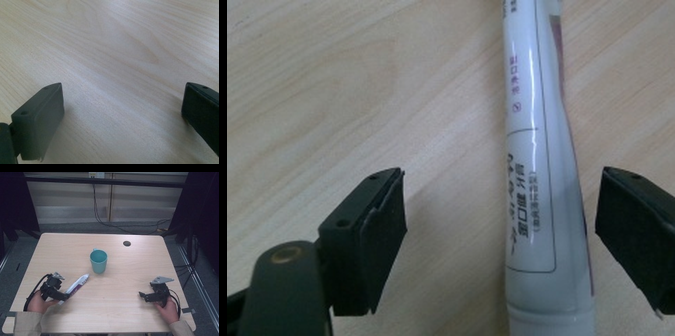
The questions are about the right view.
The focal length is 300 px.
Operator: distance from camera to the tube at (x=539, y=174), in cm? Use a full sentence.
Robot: Relative to the camera, the tube at (x=539, y=174) sits at a depth of 9.5 cm.
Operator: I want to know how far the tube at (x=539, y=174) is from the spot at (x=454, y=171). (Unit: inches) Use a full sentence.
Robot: Taking depth into account, the tube at (x=539, y=174) and the spot at (x=454, y=171) are 1.7 in apart.
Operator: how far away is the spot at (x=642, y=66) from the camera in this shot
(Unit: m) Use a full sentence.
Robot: The spot at (x=642, y=66) sits 0.138 m from the camera.
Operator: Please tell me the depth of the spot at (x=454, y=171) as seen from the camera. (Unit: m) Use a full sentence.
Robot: The spot at (x=454, y=171) sits 0.130 m from the camera.
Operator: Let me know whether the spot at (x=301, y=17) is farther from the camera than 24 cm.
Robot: no
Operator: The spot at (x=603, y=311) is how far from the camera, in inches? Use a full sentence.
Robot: The spot at (x=603, y=311) appears at a camera distance of 4.7 in.
